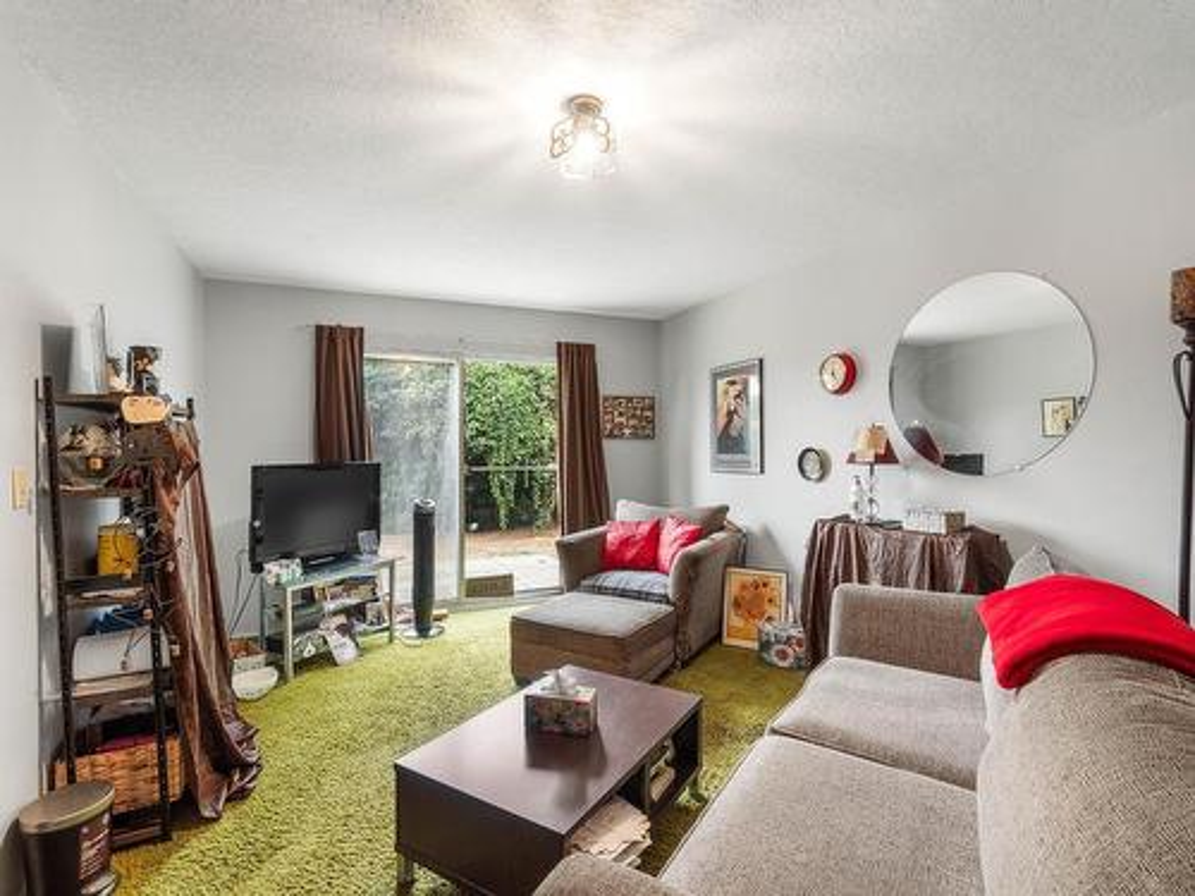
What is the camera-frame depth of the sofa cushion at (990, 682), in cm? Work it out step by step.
Opposite edges: (987, 637), (997, 723)
Physical size across the view ≈ 20.8 cm
Size in pixels = √((997 - 987)² + (723 - 637)²) = 87 px
Focal length ≈ 590 px
Depth = focal length × physical size / size in pixels = 590 × 20.8 / 87 = 141.1 cm
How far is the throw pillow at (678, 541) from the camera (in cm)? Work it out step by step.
Opposite edges: (669, 516), (669, 573)
Physical size across the view ≈ 35.1 cm
Size in pixels = 573 - 516 = 57 px
Depth = focal length × physical size / size in pixels = 590 × 35.1 / 57 = 363.3 cm
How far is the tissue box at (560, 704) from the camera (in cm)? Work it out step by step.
Opposite edges: (523, 707), (597, 707)
Physical size across the view ≈ 22.2 cm
Size in pixels = 597 - 523 = 74 px
Depth = focal length × physical size / size in pixels = 590 × 22.2 / 74 = 177.0 cm
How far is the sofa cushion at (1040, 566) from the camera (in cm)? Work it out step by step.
Opposite edges: (1006, 585), (1084, 572)
Physical size across the view ≈ 24.8 cm
Size in pixels = √((1084 - 1006)² + (585 - 572)²) = 79 px
Depth = focal length × physical size / size in pixels = 590 × 24.8 / 79 = 185.2 cm
